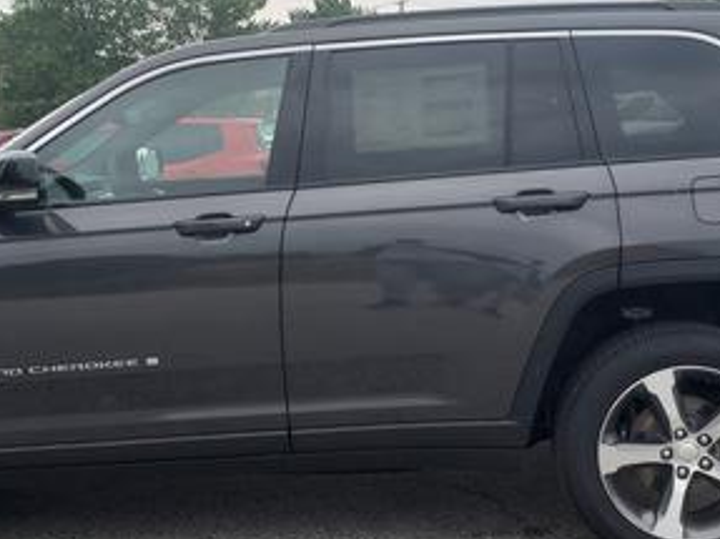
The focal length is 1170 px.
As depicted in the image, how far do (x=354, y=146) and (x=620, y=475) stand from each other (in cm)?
137

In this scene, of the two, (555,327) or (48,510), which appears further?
(48,510)

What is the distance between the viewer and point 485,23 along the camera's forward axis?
401cm

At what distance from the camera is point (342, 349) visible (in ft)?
12.4

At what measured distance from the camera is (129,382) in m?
3.75

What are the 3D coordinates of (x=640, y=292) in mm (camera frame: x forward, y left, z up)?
(3922, -922, -74)

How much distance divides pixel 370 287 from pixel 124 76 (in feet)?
3.68

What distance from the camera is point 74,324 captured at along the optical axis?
12.2ft

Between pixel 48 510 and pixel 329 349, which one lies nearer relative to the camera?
pixel 329 349

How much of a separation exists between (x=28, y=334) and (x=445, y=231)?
1.37 meters

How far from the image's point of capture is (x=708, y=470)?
12.5 ft

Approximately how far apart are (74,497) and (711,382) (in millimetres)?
2491

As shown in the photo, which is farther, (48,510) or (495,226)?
(48,510)

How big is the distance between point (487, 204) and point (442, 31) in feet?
2.09

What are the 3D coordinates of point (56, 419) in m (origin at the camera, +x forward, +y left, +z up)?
(3.77, 0.99, -0.49)

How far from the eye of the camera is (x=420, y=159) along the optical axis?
3.87 meters

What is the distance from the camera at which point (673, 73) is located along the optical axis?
3.96 meters

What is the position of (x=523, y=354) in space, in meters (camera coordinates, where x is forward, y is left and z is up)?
(3.79, -0.52, -0.27)

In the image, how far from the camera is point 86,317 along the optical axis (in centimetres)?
371

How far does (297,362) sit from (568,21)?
1.48 m

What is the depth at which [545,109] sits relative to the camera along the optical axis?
154 inches
